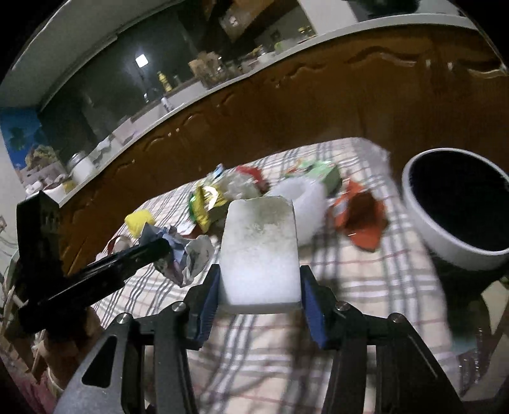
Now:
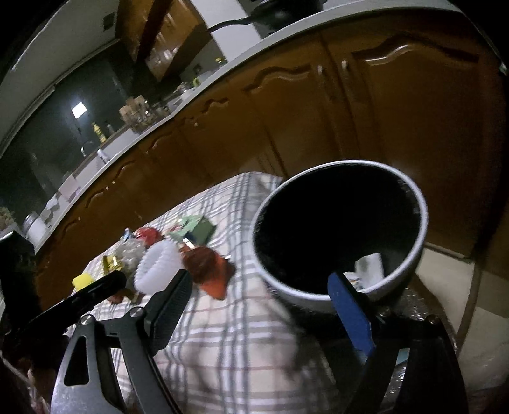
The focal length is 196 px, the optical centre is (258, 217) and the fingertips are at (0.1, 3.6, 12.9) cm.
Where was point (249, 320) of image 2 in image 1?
[416, 273]
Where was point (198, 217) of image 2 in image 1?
[329, 164]
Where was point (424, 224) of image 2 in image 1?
out of view
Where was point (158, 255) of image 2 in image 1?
[300, 190]
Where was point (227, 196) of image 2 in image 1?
[351, 153]
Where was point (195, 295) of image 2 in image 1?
[334, 245]
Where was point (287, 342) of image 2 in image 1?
[444, 297]
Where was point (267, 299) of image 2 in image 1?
[425, 254]
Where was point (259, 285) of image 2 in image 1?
[417, 240]
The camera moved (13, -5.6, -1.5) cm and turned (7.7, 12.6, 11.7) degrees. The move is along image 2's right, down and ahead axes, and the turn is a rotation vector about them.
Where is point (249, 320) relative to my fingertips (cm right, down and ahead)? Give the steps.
Same point in image 1: (416, 273)
Lens distortion: too large to triangulate
Depth by eye ≈ 17.0 cm
Right of the camera ≈ -0.9 cm
Down from the camera ≈ 9.9 cm
Offset = (right, down, depth) - fingertips = (-0.9, 9.9, 17.0) - (0.1, 3.6, 12.9) = (-1.0, 6.3, 4.1) cm
Between the fingers? no
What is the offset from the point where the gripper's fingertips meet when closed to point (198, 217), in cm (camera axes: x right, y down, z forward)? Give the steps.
Same point in image 1: (329, 164)
Lens distortion: too large to triangulate
Depth by eye ≈ 31.7 cm
Right of the camera ≈ -10.2 cm
Down from the camera ≈ 0.1 cm
Offset = (right, down, depth) - fingertips = (-10.2, 0.1, 31.7) - (0.1, 3.6, 12.9) = (-10.3, -3.5, 18.8) cm
Between the fingers? no
